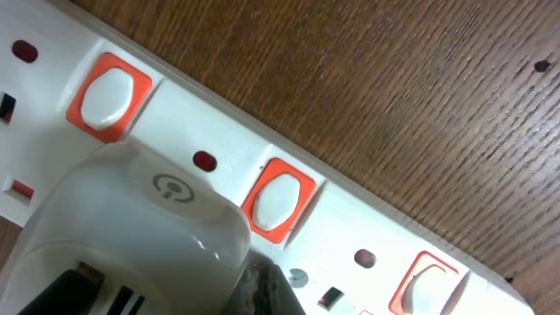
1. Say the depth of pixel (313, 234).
0.093 meters
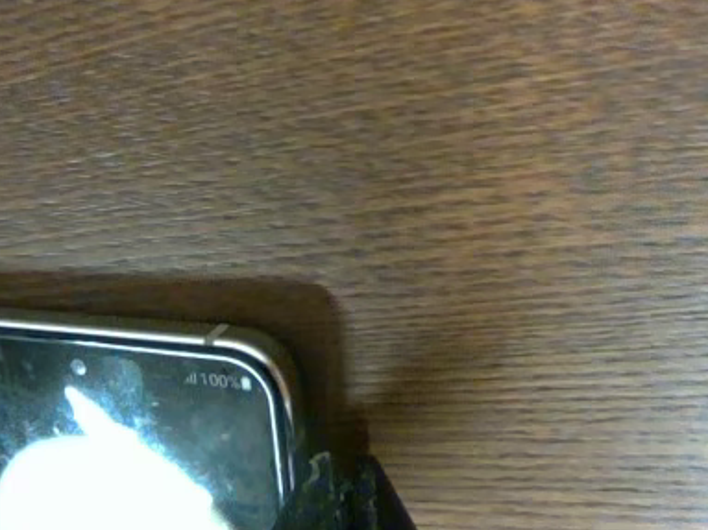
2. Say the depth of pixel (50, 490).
0.112 meters
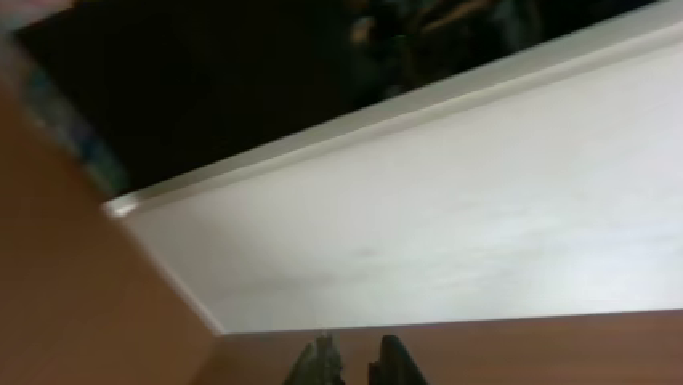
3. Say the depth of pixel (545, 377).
0.697 meters
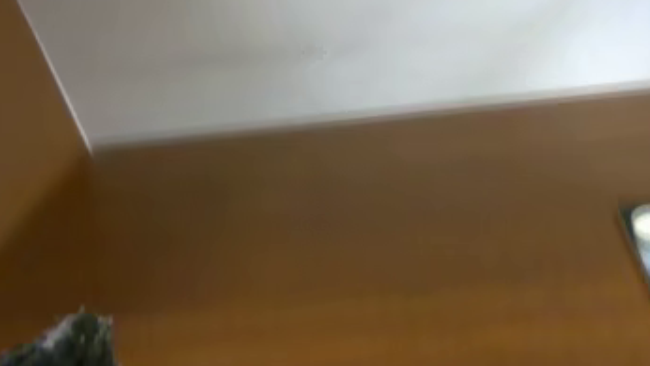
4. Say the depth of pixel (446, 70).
0.930 meters
